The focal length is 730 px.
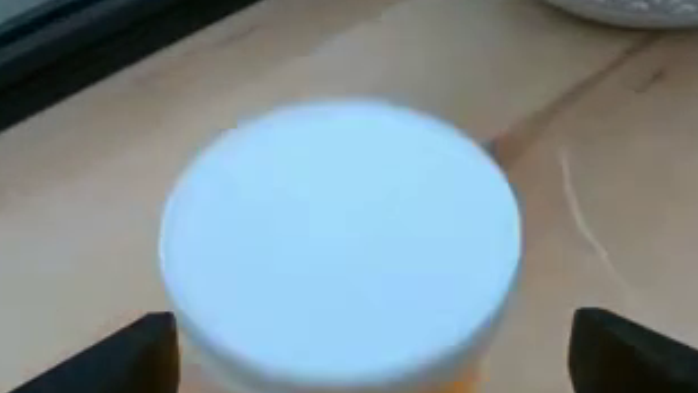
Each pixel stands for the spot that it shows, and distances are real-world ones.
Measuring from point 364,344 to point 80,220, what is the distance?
0.129 meters

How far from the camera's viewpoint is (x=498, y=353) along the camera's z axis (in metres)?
0.158

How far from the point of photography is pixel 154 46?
0.784ft

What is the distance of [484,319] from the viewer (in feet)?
0.278

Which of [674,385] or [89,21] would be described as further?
[89,21]

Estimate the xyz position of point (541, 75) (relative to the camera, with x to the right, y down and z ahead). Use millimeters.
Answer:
(56, -35, 219)

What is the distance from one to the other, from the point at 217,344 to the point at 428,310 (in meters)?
0.025

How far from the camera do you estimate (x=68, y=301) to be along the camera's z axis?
0.569ft

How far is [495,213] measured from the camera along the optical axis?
94 mm

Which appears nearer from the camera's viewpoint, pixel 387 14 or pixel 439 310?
pixel 439 310

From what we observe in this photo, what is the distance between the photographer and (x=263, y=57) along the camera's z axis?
0.234 metres

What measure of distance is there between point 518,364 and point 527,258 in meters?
0.029

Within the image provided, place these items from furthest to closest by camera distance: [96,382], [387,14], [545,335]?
[387,14] → [545,335] → [96,382]

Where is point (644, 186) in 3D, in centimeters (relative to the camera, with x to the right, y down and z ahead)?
(7.4, -0.2, 18.8)

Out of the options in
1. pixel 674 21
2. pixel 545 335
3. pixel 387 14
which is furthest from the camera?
pixel 387 14

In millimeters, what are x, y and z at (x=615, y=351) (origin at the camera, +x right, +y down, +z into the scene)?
(33, 20, 93)

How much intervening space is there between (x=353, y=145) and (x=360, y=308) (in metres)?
0.026

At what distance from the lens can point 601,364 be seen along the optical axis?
0.096 m

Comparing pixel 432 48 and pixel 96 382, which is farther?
pixel 432 48

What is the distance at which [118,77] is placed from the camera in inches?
9.07

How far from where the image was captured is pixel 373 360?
0.083 meters

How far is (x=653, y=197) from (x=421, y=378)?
0.406 feet

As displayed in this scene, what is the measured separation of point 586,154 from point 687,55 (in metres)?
0.054
